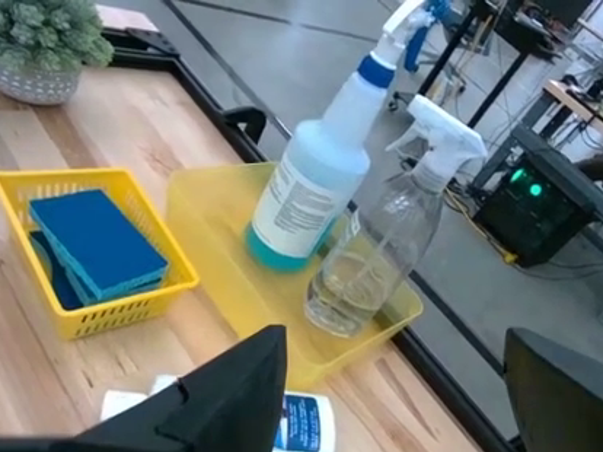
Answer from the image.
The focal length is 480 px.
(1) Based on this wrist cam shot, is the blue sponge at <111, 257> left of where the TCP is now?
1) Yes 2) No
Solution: 1
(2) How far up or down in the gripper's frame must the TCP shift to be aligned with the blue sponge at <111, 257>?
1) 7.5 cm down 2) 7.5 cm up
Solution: 1
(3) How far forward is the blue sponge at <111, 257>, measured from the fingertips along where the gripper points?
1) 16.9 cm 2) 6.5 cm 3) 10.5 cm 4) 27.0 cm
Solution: 4
